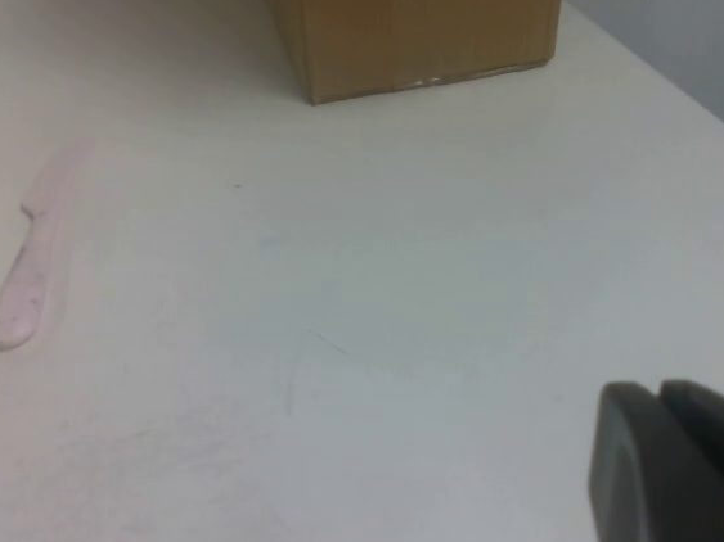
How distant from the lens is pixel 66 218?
0.395m

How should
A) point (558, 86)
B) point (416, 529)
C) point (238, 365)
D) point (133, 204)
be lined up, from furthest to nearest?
point (558, 86)
point (133, 204)
point (238, 365)
point (416, 529)

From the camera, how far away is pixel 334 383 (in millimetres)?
298

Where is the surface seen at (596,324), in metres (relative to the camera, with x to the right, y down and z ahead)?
(0.094, 0.022, 0.316)

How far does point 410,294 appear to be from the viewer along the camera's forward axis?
33.5 cm

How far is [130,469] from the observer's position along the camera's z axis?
10.73 inches

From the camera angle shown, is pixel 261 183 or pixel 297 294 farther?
pixel 261 183

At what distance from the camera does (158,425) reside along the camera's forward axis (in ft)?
0.942

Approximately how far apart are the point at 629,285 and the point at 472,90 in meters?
0.189

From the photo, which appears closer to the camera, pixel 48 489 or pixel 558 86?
pixel 48 489

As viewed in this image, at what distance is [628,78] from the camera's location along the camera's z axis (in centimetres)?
47.3

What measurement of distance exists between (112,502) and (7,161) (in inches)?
10.16

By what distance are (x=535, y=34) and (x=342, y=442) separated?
0.306 m

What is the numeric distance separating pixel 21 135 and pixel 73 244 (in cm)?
12.8

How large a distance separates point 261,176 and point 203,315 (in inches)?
4.30

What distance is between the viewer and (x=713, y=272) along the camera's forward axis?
0.336 m

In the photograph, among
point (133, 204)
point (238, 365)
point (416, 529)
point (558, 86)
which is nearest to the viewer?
point (416, 529)

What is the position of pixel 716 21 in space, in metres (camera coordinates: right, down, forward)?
(0.249, -0.176, 0.557)

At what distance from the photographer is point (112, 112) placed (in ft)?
1.577

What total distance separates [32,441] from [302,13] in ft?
0.882

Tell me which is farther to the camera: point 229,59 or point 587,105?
point 229,59

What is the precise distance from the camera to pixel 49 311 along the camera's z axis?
1.117 feet

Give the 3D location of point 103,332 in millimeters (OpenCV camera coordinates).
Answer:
(-109, 26, 328)
